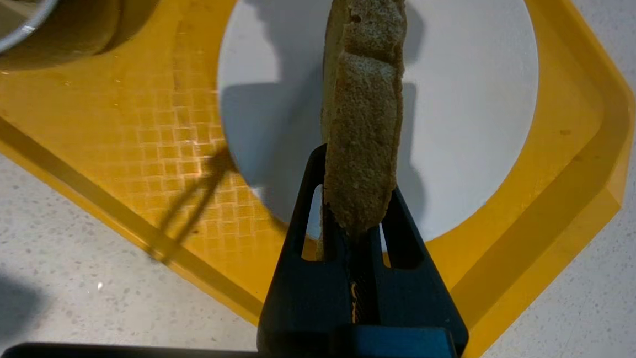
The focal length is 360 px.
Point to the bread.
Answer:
[364,102]

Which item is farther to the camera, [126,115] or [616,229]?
[616,229]

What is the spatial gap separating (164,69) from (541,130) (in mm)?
263

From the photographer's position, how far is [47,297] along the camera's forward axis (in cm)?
22.5

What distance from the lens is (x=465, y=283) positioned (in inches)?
11.01

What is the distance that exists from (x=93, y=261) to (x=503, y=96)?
0.287 meters

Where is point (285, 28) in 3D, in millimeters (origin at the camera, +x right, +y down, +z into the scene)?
(-18, -84, 199)

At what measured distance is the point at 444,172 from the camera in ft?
0.787

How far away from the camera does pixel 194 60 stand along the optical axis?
205mm

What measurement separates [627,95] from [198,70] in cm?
29.7

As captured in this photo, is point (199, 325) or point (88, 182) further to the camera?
point (199, 325)

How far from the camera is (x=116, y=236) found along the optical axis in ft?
0.737

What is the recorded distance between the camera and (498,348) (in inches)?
12.13

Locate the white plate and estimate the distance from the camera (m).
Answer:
[475,86], 0.230 m

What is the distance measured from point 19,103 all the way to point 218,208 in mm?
124

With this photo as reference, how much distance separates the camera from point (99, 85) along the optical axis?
0.199m

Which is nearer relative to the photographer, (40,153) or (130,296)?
(40,153)

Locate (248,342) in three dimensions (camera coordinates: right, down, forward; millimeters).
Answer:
(-51, 119, 260)

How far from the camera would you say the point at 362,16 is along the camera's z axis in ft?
0.252
